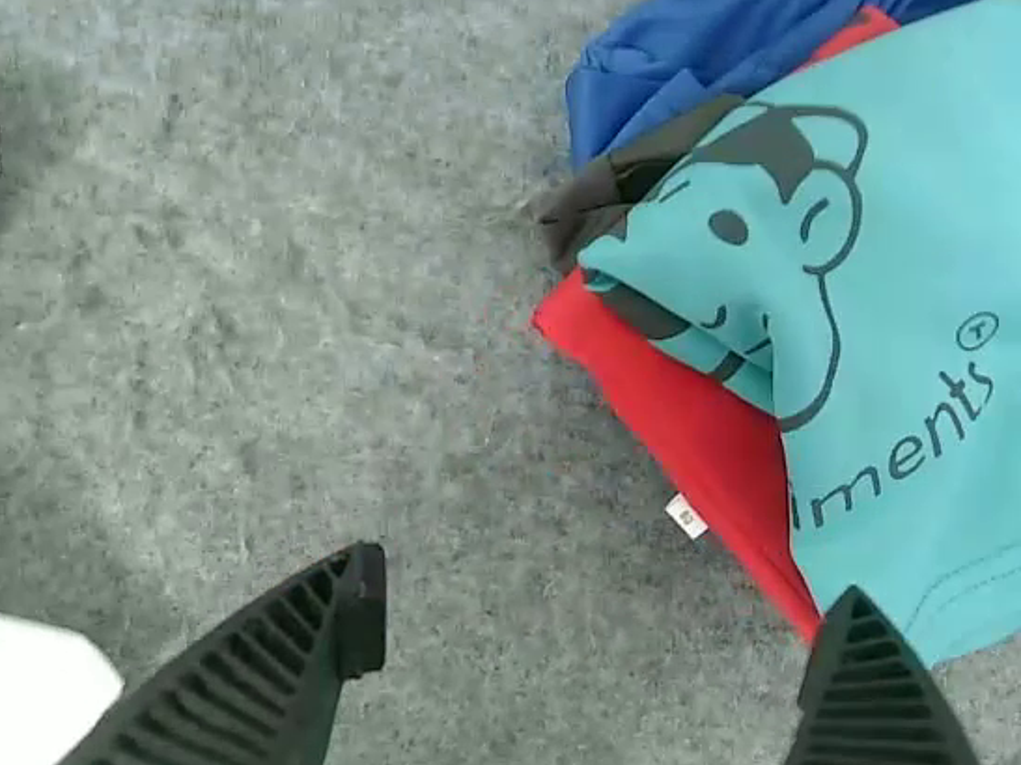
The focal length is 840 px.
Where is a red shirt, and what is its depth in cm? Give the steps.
Pixel: (704, 452)
Edge pixels: (668, 475), (750, 405)
Apparent size = sqrt((750 - 668)**2 + (475 - 405)**2) = 108 px
Real size ~ 3.0 cm
Distance = focal length * real size / apparent size = 840 * 3.0 / 108 = 23.3 cm
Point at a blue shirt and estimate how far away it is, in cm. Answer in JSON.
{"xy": [704, 68], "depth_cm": 27.9}
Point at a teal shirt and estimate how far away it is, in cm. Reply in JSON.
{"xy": [835, 357], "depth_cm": 21.4}
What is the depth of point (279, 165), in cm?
28.1
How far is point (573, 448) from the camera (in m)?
0.293
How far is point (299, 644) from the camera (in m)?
0.109
